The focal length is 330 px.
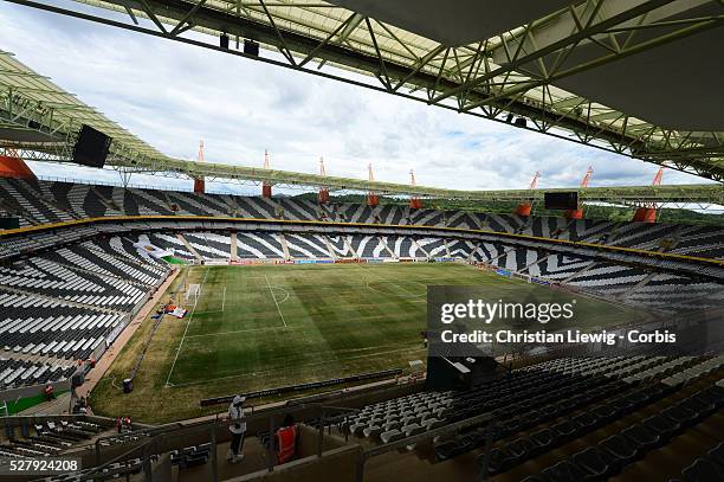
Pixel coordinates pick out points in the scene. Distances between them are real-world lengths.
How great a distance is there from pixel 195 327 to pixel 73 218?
2434 cm

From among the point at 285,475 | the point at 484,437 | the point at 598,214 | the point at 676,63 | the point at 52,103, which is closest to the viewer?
the point at 285,475

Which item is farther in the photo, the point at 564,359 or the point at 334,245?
the point at 334,245

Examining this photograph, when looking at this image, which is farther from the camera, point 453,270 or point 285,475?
point 453,270

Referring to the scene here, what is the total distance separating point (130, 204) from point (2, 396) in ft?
129

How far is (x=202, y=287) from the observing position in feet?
99.7

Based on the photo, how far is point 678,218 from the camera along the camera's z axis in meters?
66.6

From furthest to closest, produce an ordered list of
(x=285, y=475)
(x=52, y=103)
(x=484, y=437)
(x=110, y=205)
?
1. (x=110, y=205)
2. (x=52, y=103)
3. (x=484, y=437)
4. (x=285, y=475)

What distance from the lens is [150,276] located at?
101 ft

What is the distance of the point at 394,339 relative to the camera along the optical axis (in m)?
20.5

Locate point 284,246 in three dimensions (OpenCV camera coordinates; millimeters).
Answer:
(-11456, 875, 48781)

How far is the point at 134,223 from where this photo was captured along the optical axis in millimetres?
41812

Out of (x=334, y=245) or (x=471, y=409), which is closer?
(x=471, y=409)

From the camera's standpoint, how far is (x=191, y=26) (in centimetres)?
741

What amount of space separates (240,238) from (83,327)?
31155mm

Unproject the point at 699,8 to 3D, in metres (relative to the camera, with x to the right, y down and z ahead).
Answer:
(5.51, -3.78, 5.38)

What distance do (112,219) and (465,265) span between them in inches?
1865

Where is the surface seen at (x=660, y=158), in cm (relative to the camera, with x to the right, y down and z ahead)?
(1383, -384, 1528)

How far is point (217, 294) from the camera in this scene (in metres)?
28.4

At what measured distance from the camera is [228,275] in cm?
3575

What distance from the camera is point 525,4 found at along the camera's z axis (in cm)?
539

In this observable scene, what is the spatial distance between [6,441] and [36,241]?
24.1m

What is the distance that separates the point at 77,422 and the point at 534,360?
17.1 metres
